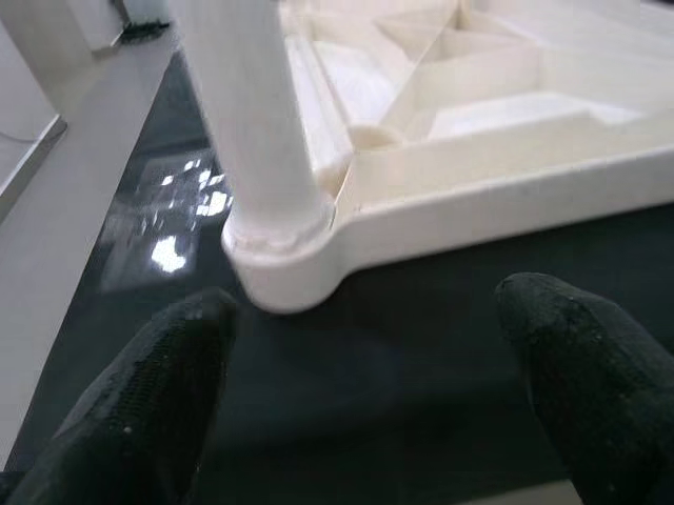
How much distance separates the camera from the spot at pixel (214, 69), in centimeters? 13.8
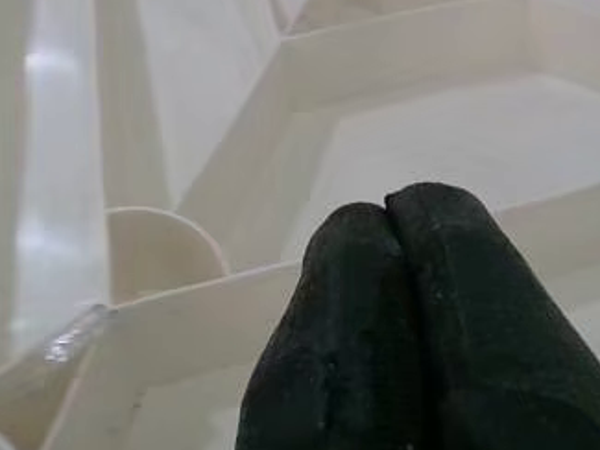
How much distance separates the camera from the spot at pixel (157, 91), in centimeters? 26.9
